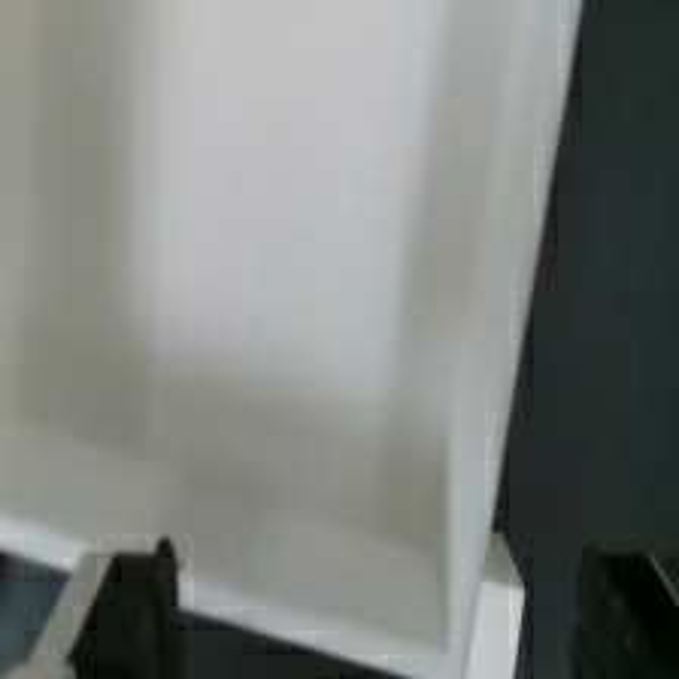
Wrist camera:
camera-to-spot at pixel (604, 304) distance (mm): 212
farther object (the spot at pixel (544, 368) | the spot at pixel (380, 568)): spot at pixel (544, 368)
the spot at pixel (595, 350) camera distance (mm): 215
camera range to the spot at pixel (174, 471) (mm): 123
